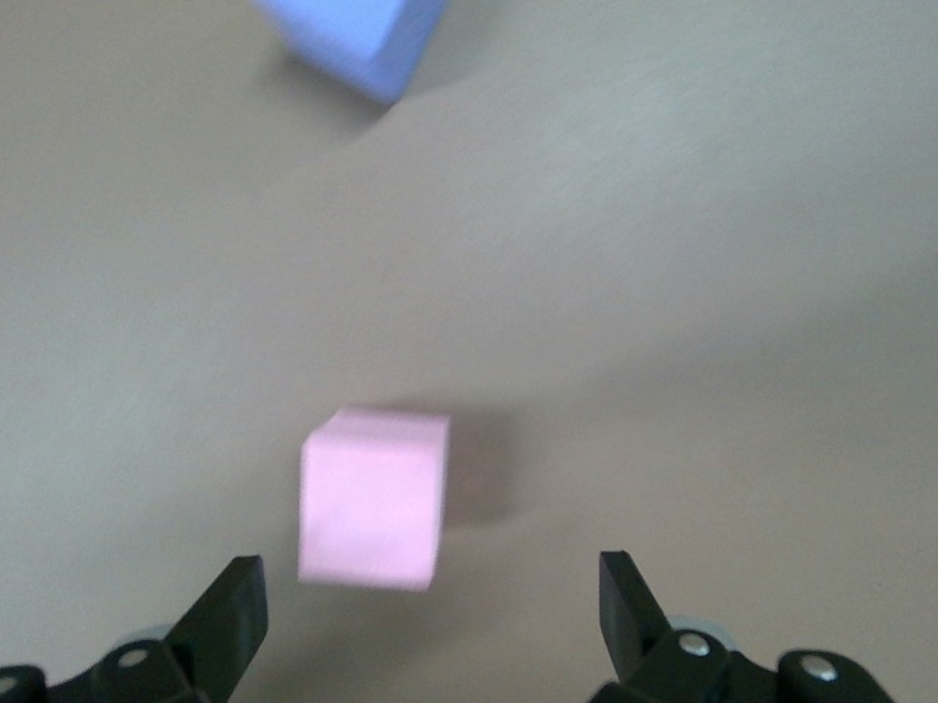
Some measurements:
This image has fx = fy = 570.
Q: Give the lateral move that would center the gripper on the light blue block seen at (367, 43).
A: left by 31 millimetres
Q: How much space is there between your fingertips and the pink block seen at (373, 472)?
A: 86 millimetres
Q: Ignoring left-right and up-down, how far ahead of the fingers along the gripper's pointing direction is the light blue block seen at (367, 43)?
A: 87 millimetres
